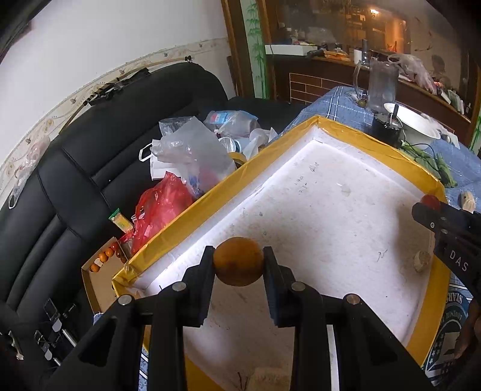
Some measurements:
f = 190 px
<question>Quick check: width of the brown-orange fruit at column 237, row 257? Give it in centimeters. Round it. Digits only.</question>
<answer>3</answer>
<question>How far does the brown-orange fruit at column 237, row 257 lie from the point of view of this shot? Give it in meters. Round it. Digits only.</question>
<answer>0.10</answer>
